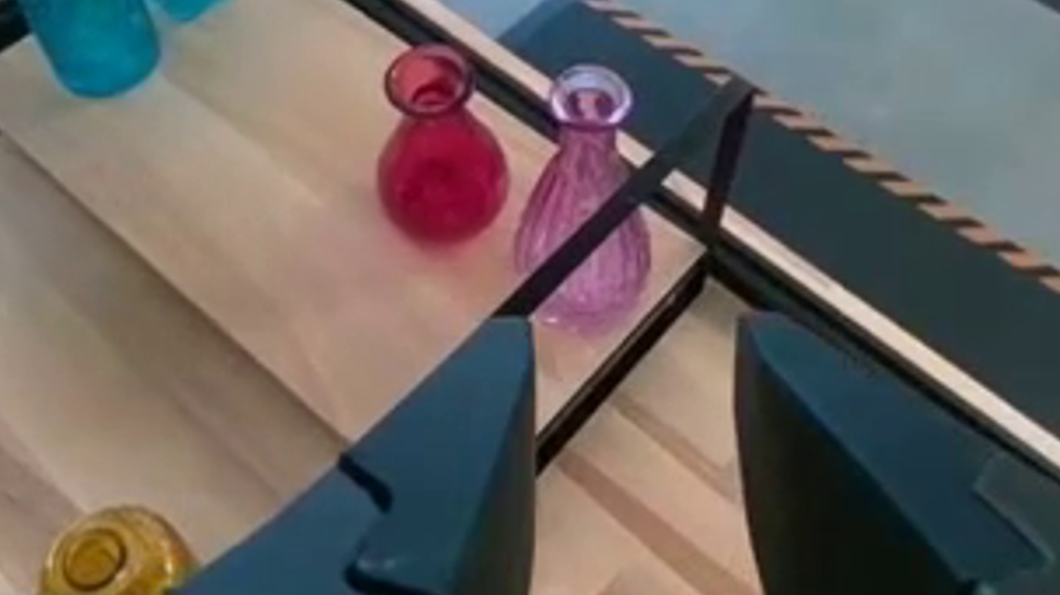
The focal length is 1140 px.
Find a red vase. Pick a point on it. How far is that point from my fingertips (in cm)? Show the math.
Where the fingertips would meet: at (643, 361), depth ≈ 10.9 cm
Red vase: at (442, 169), depth ≈ 56.4 cm
Ahead = object depth − fingertip depth = 56.4 − 10.9 = 45.5 cm
Right of the fingertips ≈ -5.5 cm
Down from the fingertips ≈ -1.8 cm
Distance = √(ahead² + right² + down²) = √(45.5² + (-5.5)² + (-1.8)²) = 45.9 cm
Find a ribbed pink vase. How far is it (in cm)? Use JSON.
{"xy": [596, 110], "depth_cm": 47.1}
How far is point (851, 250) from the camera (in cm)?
163.4
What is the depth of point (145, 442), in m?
0.58
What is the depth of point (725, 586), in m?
0.54
